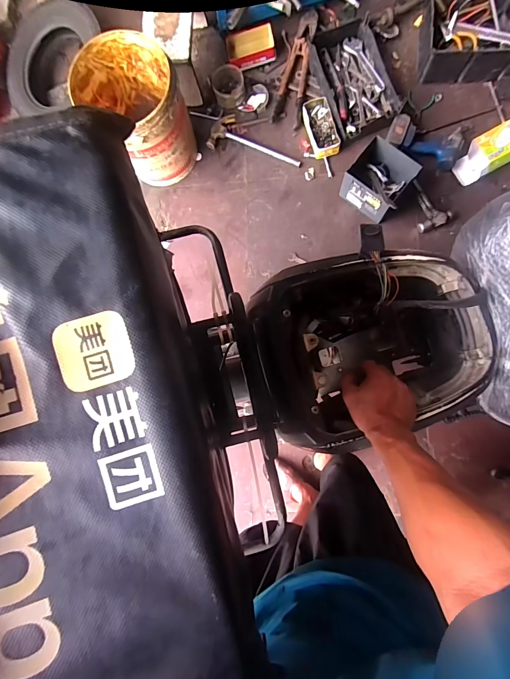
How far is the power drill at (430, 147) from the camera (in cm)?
114.9
